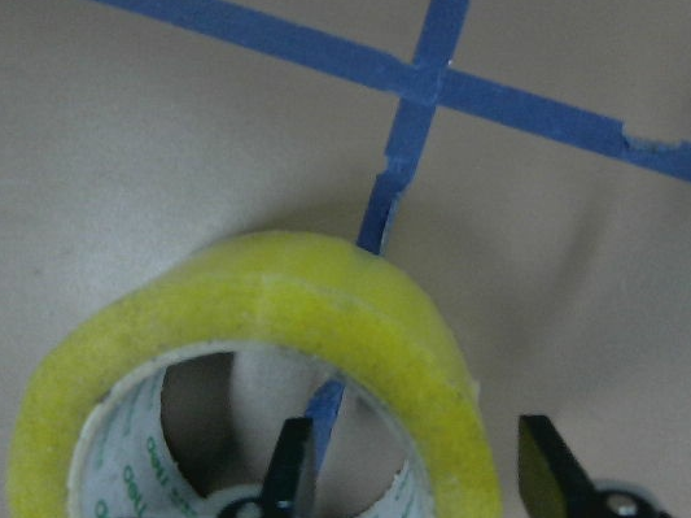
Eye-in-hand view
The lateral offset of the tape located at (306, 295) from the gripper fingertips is 25 mm left.
